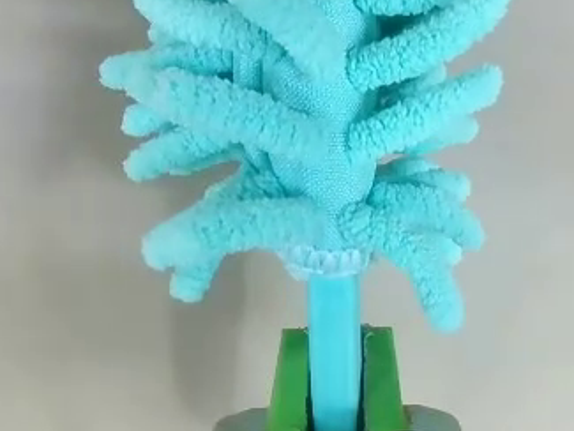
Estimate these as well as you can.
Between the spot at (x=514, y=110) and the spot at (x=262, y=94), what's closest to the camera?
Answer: the spot at (x=262, y=94)
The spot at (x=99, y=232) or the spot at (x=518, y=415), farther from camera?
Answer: the spot at (x=518, y=415)
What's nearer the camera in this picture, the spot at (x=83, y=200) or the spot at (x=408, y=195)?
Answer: the spot at (x=408, y=195)
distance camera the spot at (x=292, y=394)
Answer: 4.9 inches
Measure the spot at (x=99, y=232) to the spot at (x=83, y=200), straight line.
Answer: 0.4 inches
